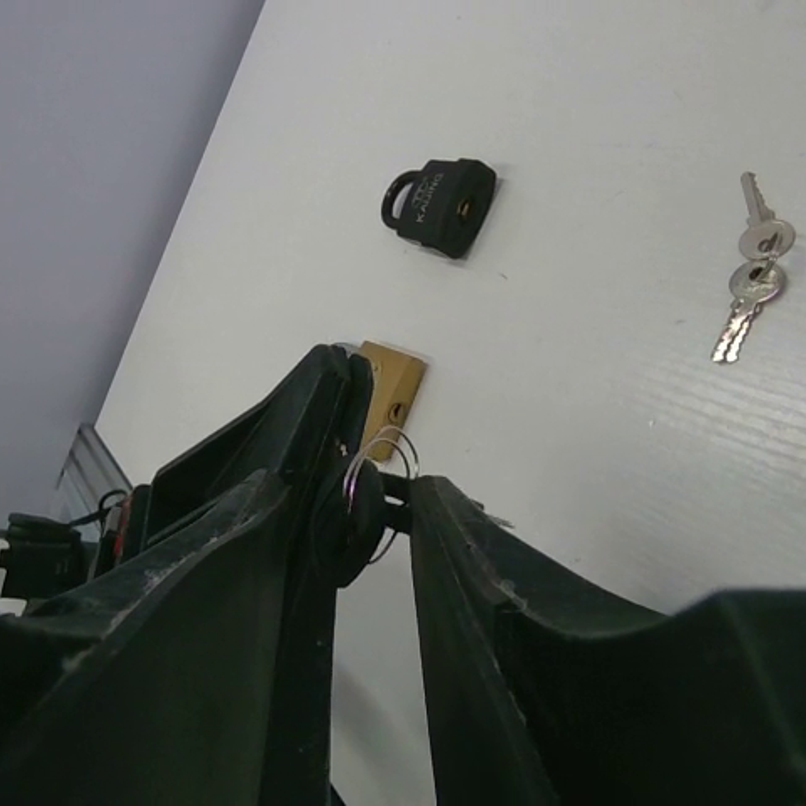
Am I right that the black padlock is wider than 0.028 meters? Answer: yes
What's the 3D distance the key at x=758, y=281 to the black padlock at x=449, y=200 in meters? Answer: 0.172 meters
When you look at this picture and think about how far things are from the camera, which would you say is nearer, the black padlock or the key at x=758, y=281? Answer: the key
